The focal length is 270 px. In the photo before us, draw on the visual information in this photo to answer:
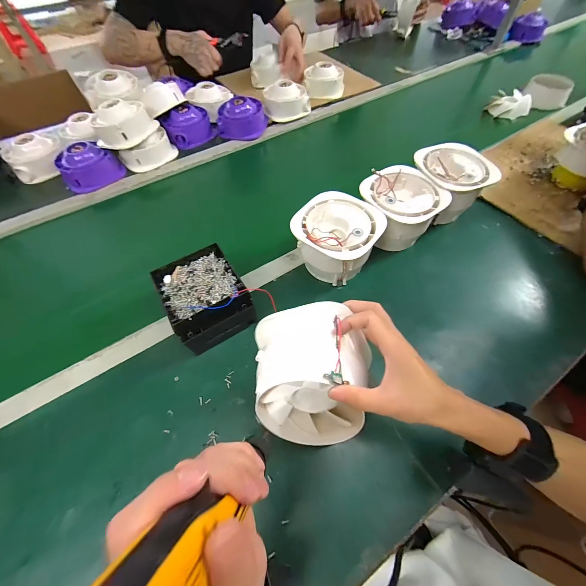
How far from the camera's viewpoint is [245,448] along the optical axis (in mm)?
198

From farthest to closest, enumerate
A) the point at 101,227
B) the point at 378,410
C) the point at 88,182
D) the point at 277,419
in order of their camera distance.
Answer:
the point at 101,227
the point at 88,182
the point at 277,419
the point at 378,410

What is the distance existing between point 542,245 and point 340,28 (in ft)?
5.82

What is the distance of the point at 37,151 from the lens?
2.186 feet

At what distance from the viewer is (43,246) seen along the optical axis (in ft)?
2.20

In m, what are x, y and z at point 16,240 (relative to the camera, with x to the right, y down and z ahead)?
(-0.656, -0.125, 0.629)

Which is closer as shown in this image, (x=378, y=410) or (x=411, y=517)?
(x=378, y=410)

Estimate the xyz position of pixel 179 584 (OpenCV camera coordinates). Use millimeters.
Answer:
(-43, 111, 101)

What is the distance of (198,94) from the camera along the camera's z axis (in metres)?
0.81

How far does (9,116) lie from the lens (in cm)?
116.3

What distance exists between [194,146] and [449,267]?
0.73 meters

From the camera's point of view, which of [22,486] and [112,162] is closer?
[22,486]

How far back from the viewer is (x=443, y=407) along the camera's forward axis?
0.24 m

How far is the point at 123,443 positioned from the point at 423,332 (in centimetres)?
51.2

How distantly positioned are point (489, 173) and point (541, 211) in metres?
0.20

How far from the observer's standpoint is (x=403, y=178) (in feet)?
1.71

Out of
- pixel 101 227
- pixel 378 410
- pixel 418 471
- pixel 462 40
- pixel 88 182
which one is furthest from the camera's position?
pixel 462 40

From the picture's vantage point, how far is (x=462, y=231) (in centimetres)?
55.5

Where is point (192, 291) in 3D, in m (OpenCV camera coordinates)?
(-0.155, -0.002, 0.410)

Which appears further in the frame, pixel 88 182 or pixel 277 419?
pixel 88 182

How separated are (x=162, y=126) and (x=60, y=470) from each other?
2.574 feet

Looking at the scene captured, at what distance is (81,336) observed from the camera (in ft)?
2.49

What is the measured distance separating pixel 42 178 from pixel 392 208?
851 millimetres
